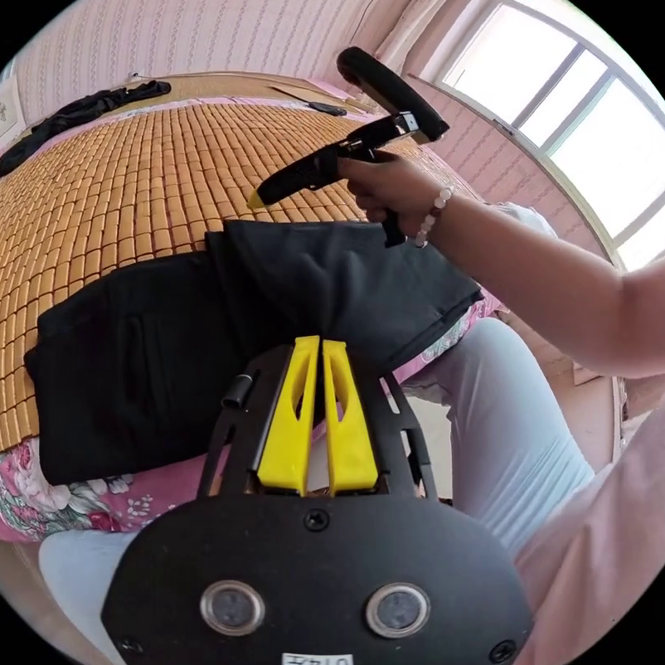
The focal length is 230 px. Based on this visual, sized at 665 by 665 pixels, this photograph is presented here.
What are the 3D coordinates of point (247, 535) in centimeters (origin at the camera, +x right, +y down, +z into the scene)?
(-1.9, 4.7, 3.9)

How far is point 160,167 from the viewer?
0.910 feet

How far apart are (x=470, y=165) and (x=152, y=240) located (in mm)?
1752

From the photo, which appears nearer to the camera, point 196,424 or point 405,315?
point 196,424

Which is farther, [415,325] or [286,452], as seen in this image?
[415,325]

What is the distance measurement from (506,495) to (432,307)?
0.263 m

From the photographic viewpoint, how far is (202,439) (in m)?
0.159

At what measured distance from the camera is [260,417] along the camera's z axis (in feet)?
0.247

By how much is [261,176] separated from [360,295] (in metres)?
0.288

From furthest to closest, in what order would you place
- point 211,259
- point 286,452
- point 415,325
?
point 415,325, point 211,259, point 286,452

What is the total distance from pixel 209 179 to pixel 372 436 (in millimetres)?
427

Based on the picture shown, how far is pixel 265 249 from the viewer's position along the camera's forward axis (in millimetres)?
259

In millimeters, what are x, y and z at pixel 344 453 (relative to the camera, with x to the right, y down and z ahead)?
(4, 38, 67)

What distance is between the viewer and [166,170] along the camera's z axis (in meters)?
0.280

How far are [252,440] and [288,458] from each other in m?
0.013

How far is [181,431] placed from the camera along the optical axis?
151 millimetres

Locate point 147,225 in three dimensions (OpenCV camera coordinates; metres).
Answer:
(-0.236, -0.140, 0.223)

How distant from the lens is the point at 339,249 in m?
0.303

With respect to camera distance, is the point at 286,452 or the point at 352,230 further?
the point at 352,230

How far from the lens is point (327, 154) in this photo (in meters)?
0.180

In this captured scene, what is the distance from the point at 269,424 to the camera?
0.242ft

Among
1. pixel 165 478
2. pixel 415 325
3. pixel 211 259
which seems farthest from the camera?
pixel 415 325

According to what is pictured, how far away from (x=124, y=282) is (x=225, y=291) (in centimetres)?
10.3
